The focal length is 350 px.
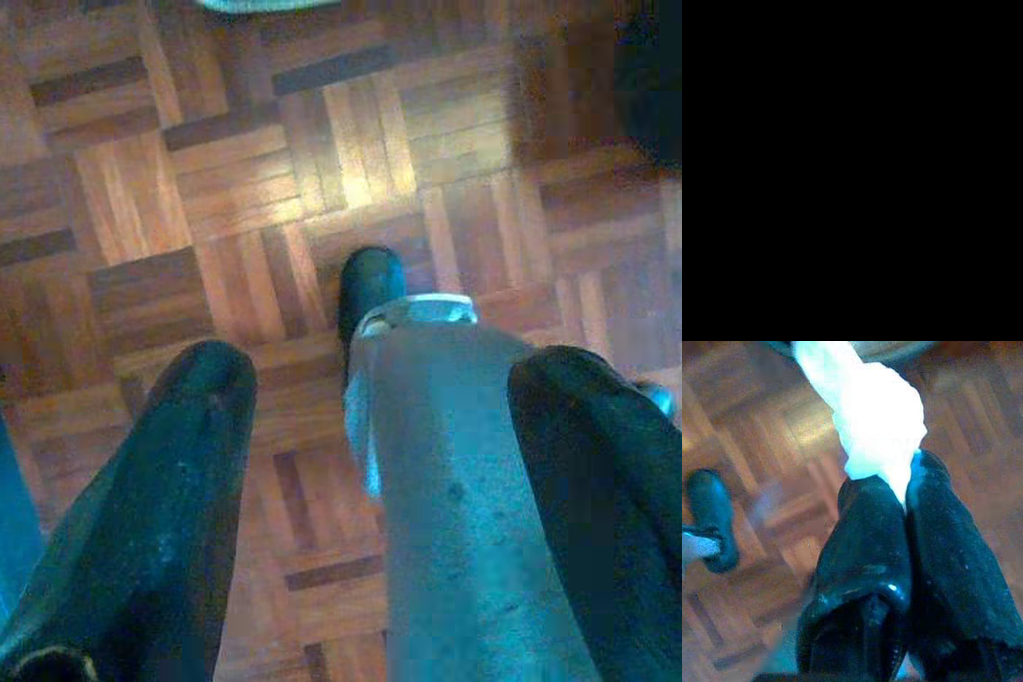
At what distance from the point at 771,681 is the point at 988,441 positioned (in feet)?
2.113

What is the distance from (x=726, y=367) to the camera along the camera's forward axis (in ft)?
2.045

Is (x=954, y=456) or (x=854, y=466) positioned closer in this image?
(x=854, y=466)

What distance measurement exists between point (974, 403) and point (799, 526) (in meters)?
0.399

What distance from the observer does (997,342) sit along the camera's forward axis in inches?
23.03

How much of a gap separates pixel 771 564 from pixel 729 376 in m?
0.363

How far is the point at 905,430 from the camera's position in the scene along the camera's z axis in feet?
0.258

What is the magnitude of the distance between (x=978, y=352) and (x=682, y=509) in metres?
0.629

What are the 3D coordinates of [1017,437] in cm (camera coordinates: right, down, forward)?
(30.3, -13.6, 61.7)

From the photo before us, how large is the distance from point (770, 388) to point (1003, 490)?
473 millimetres

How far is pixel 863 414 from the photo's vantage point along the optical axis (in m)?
0.078

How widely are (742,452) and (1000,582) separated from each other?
654mm

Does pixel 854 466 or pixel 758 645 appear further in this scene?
pixel 758 645

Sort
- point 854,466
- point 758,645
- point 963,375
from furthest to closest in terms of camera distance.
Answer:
point 758,645 > point 963,375 > point 854,466

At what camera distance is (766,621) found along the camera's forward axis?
2.365 feet

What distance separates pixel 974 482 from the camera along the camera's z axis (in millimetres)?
639

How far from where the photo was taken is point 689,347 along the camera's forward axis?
620 mm

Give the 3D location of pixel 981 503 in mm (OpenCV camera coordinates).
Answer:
(246, -15, 647)

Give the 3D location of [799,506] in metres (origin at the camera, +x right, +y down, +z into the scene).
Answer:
(-0.100, -0.010, 0.671)

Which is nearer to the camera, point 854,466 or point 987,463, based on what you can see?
point 854,466

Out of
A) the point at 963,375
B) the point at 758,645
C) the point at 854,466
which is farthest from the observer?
the point at 758,645

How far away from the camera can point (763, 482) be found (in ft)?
2.191

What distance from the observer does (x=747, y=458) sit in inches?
26.00
